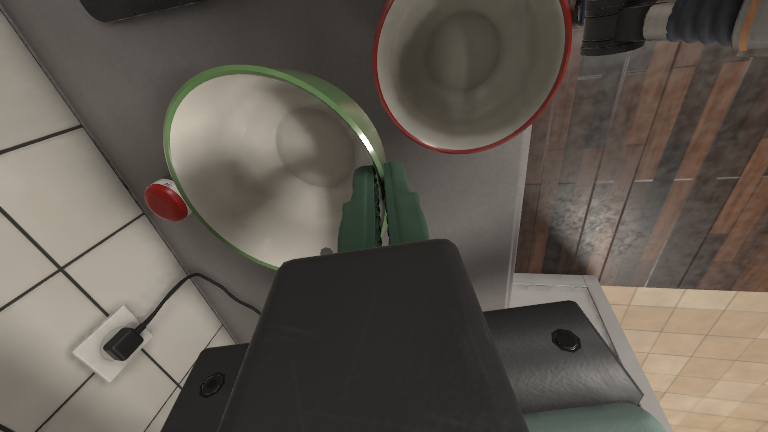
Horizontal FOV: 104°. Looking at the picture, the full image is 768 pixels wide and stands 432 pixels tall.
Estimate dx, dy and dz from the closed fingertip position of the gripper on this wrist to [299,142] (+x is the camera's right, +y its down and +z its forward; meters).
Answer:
(-0.059, -0.032, 0.050)

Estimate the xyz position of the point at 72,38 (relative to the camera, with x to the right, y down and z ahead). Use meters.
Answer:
(-0.384, -0.219, 0.371)

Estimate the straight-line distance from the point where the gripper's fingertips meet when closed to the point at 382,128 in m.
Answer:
0.207

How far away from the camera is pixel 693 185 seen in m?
1.182

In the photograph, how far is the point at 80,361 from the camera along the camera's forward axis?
0.439m

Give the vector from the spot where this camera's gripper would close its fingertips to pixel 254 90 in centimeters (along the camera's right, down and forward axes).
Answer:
(-7.6, -5.4, 1.5)

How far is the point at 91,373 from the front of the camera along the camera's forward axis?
452 mm

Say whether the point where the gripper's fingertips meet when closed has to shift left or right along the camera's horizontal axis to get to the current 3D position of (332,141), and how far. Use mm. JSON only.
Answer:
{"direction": "left", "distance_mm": 34}

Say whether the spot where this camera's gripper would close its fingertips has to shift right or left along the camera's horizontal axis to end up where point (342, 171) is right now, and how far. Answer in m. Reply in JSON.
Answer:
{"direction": "left", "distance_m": 0.029}

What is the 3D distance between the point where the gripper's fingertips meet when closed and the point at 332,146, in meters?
0.065

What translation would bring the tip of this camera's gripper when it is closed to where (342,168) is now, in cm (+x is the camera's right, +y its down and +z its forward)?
(-2.9, -1.4, 5.6)

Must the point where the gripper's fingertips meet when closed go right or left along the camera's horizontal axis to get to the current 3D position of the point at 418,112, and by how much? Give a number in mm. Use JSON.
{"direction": "right", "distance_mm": 33}

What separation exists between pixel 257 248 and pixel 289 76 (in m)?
0.126

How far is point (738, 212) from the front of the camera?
1.206 metres

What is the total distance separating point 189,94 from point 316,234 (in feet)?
0.385

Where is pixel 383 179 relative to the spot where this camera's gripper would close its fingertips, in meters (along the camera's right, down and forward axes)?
(0.002, 0.003, -0.016)

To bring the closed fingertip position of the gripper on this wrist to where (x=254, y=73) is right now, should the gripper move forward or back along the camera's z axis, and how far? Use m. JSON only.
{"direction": "back", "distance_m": 0.034}

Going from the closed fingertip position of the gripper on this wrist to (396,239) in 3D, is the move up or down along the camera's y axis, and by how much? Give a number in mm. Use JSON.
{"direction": "down", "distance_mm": 30}

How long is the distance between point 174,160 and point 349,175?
10.8 centimetres

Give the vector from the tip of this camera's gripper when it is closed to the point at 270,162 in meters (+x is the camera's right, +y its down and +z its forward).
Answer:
(-0.083, -0.019, 0.059)
